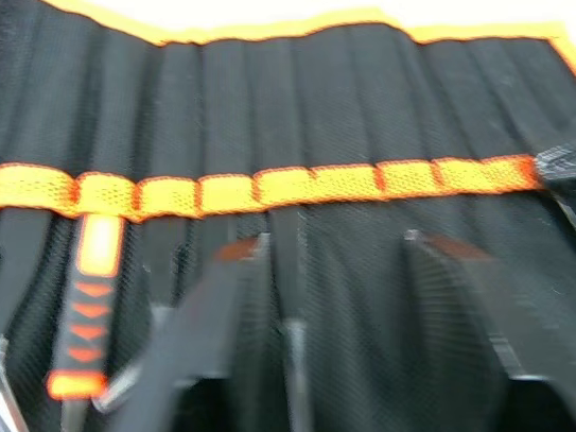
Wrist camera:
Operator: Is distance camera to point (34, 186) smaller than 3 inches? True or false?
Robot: false
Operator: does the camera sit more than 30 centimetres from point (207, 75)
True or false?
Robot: false
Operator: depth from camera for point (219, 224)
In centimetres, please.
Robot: roughly 10.3 centimetres
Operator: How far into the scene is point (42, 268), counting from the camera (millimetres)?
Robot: roughly 93 millimetres
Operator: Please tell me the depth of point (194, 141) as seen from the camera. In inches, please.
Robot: roughly 4.6 inches
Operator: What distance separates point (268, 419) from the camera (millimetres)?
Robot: roughly 84 millimetres
